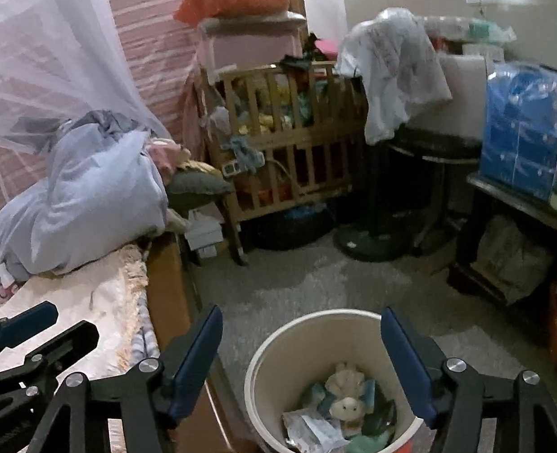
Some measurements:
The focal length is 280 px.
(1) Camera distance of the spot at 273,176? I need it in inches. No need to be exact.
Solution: about 46 in
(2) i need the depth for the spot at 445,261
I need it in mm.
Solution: about 1046 mm
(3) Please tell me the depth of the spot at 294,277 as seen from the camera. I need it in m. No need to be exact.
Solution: about 1.14 m
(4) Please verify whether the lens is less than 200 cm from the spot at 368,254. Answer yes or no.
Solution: yes
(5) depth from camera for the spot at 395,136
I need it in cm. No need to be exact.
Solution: about 100 cm
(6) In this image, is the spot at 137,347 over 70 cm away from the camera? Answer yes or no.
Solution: no
